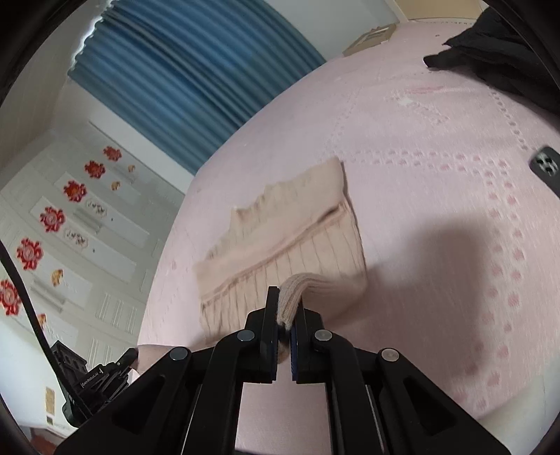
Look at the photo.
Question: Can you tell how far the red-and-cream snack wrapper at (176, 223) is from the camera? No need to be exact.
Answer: I'd need a view that shows the red-and-cream snack wrapper, and this one doesn't.

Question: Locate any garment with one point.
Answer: (291, 231)

